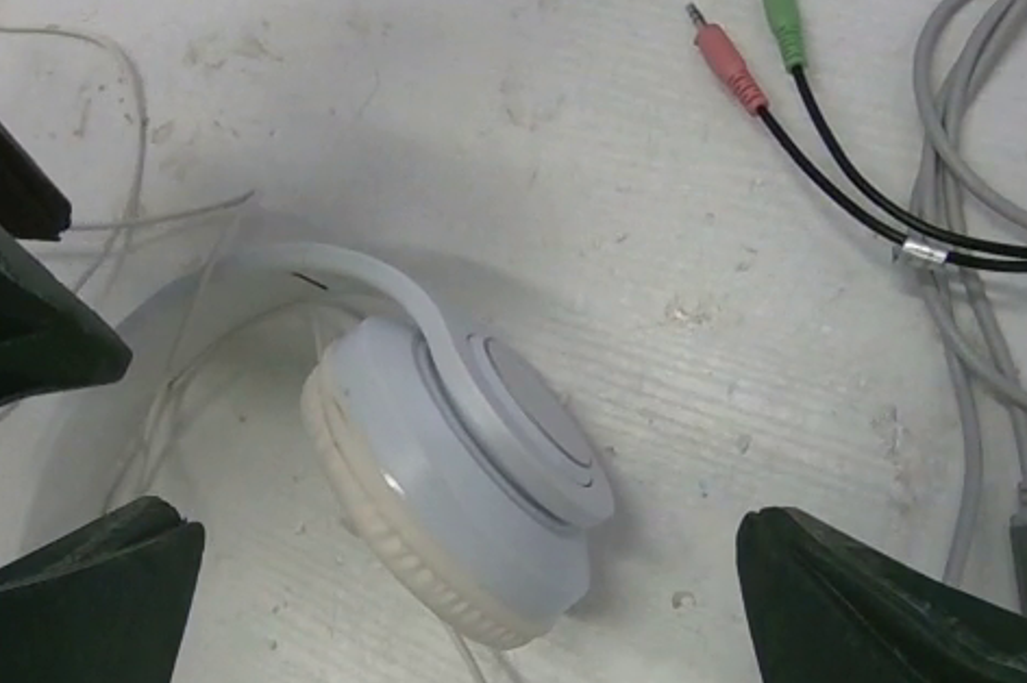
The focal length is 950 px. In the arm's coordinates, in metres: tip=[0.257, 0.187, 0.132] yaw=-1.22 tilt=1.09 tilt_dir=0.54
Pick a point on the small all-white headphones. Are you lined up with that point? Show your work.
Small all-white headphones: pixel (453, 446)
Where the gripper would land if it went straight down: (594, 540)
Gap right in the image ≈ -0.025 m
Gap up in the image ≈ 0.020 m
Image right, in the arm's axes = (cos(yaw), sin(yaw)) = (cos(-1.22), sin(-1.22)) = (0.344, -0.939)
Image up, in the arm's axes = (-sin(yaw), cos(yaw)) = (0.939, 0.344)
Move = gap right × image right + gap up × image up = -0.025 × (0.344, -0.939) + 0.020 × (0.939, 0.344) = (0.010, 0.030) m
New position = tip + move = (0.257, 0.187) + (0.010, 0.030) = (0.267, 0.217) m
Distance to move = √(0.010² + 0.030²) = 0.032 m
Lined up (within 0.02 m)? 0.032 ≥ 0.02, so no
